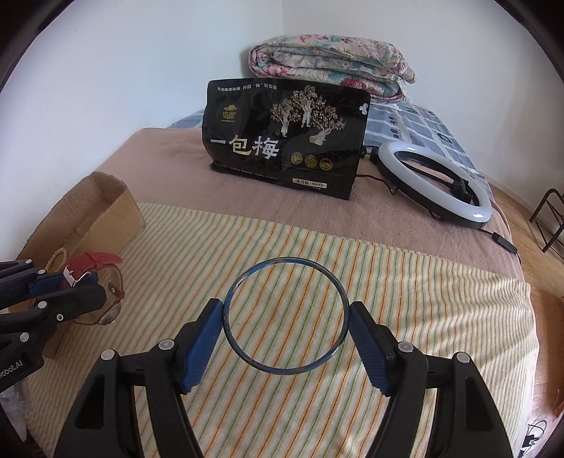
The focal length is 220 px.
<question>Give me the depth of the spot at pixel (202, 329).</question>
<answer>3 inches.</answer>
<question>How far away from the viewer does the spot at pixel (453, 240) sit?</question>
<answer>9 inches.</answer>
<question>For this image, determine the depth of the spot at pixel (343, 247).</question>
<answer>9 inches.</answer>
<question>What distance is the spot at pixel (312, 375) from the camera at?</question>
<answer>6 inches.</answer>
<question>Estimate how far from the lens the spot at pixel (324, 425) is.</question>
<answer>5 inches.</answer>
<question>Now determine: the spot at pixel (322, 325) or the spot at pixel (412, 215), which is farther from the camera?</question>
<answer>The spot at pixel (412, 215).</answer>
